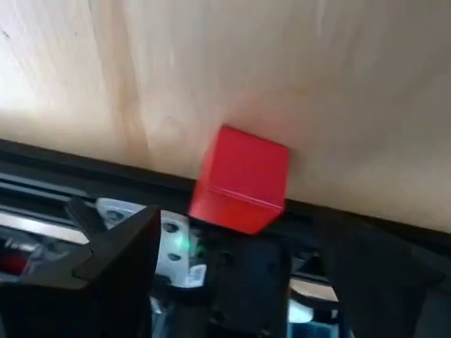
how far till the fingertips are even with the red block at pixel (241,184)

0.6 centimeters more.

